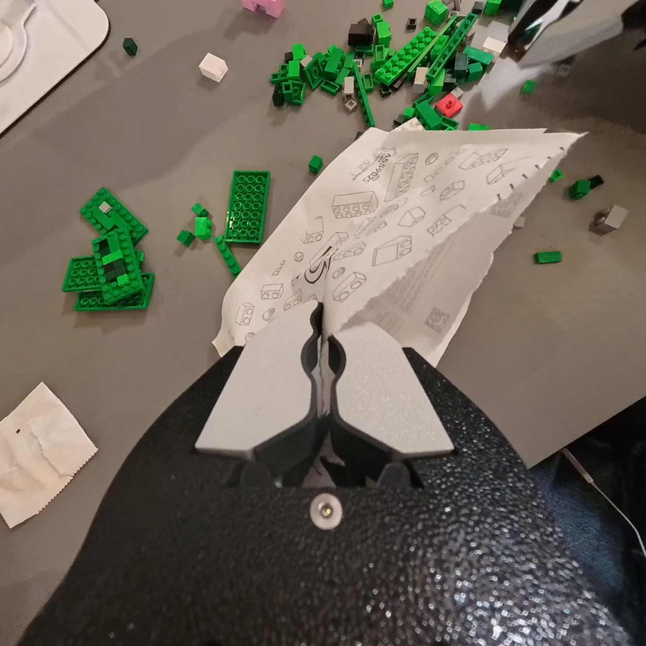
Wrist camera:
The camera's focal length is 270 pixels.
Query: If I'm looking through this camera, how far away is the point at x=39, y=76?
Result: 27.3 cm.
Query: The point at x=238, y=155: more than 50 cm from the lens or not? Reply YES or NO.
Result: NO.
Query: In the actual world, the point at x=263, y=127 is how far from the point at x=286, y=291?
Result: 17.3 cm.
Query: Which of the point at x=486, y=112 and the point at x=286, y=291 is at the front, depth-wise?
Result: The point at x=286, y=291.
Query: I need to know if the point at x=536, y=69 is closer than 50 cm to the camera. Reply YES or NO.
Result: YES.
